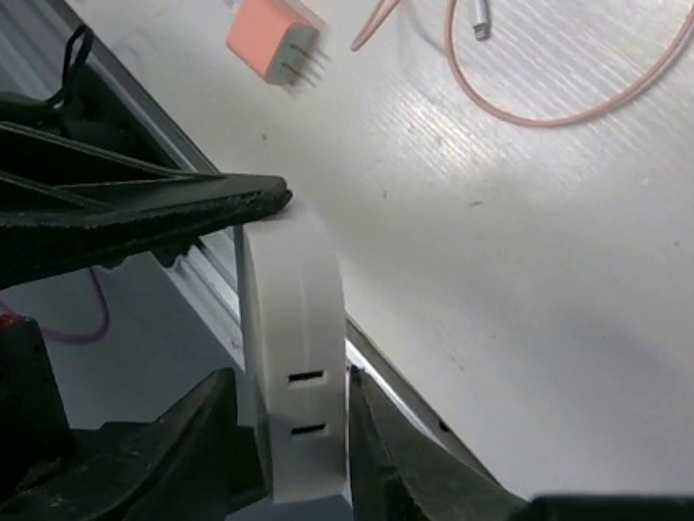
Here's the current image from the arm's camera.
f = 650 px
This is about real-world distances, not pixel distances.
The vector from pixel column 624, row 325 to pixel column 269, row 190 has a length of 0.24 m.
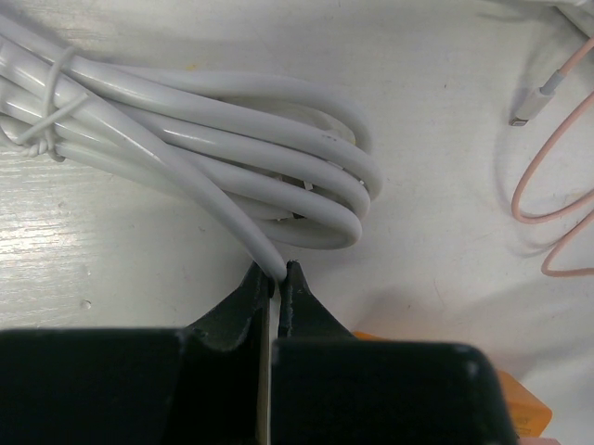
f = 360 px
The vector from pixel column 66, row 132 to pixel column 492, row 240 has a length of 0.20 m.
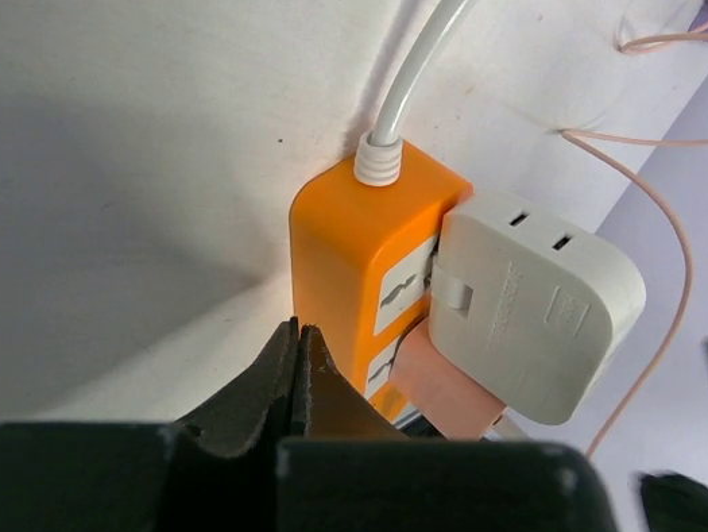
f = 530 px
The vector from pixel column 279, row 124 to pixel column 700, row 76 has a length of 0.59 m.
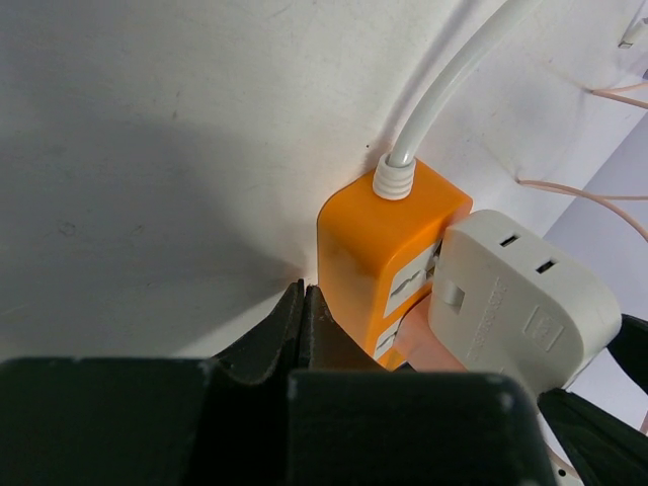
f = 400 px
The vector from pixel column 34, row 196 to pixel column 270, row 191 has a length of 0.06 m.
